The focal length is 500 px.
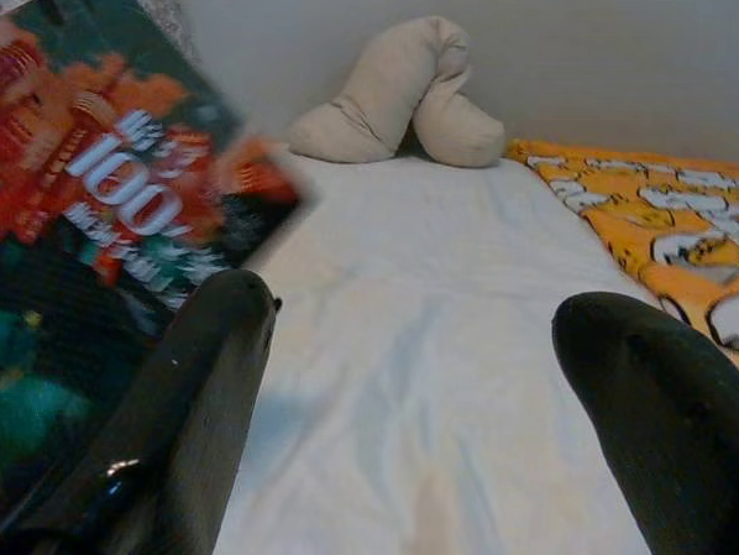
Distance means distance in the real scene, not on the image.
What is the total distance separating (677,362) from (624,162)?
1.186 m

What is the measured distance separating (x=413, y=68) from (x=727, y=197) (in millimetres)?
641

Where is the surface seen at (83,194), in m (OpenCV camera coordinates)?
(-0.128, -0.037, 0.226)

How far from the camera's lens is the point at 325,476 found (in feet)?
1.002

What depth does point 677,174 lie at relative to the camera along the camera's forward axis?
1.038m

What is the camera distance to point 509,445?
13.28 inches

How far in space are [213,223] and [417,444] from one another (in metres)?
0.196

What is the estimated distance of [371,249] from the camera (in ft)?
2.065

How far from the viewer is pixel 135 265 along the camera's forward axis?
23.2cm

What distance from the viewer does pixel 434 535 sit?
0.895ft

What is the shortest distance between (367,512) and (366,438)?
0.057m

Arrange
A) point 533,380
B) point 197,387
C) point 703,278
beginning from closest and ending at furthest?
point 197,387 < point 533,380 < point 703,278

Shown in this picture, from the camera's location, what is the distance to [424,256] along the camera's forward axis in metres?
0.620

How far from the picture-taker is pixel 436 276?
0.571 meters

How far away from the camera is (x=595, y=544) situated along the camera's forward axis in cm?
27.3

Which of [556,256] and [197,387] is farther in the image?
[556,256]

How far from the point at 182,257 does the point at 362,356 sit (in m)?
0.214

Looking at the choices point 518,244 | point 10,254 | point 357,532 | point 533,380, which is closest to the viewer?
point 10,254

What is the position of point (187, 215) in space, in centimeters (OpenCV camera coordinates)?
(-8.6, -2.9, 23.8)

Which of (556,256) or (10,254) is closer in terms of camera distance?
(10,254)

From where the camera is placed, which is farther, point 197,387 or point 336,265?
point 336,265

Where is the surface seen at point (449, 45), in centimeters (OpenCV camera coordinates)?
(16.0, -46.7, 99.7)

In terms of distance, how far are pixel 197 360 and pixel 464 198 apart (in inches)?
31.90
